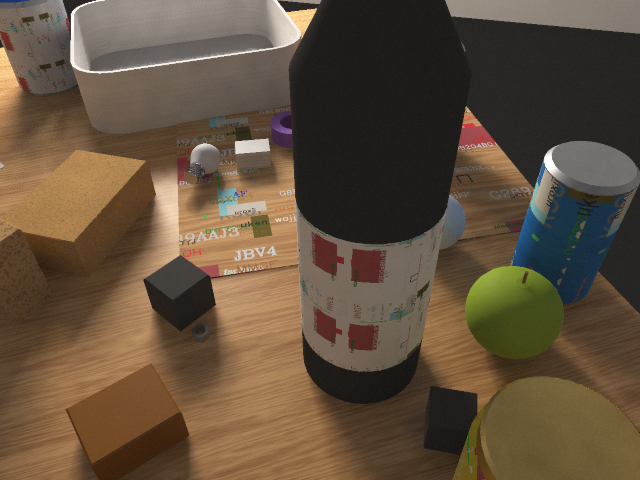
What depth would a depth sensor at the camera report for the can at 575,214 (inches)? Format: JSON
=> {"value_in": 15.4}
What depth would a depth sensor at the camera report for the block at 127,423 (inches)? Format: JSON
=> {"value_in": 13.7}
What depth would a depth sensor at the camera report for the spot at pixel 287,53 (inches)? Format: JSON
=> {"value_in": 26.3}
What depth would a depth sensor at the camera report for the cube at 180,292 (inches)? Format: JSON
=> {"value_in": 16.6}
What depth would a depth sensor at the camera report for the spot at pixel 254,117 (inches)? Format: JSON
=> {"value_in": 27.0}
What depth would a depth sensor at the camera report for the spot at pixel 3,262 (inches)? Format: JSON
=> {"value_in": 16.4}
